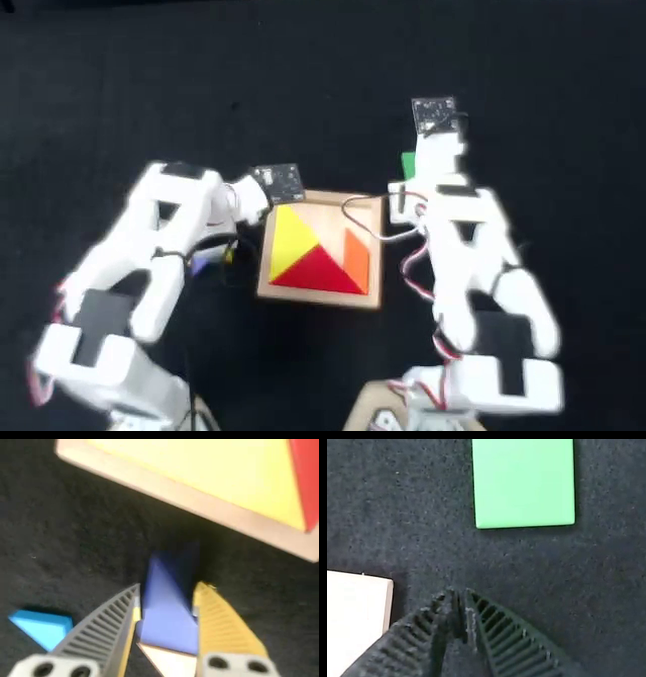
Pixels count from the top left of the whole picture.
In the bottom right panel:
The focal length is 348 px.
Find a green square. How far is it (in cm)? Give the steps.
Location: (522, 476)
Edges: (473, 477), (573, 474)
Size in the image = sqrt((573 - 473)**2 + (477 - 474)**2) = 100 px
Physical size ~ 3.6 cm
Depth = focal length * physical size / size in the image = 348 * 3.6 / 100 = 12.5 cm
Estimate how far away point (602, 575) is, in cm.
13.6
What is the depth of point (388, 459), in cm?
13.3
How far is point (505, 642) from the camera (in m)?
0.102
